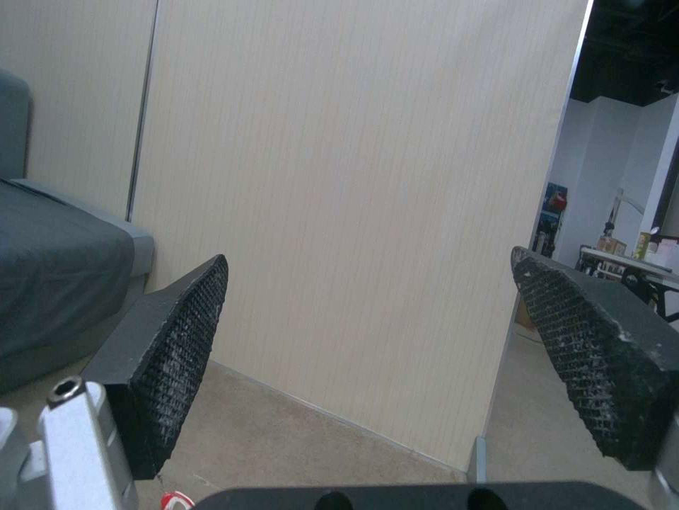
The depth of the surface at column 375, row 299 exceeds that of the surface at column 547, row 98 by nine inches.
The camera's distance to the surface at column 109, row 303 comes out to forty-one inches.
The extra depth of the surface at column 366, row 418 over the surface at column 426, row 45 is twelve inches.
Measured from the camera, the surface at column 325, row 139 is forty inches away.
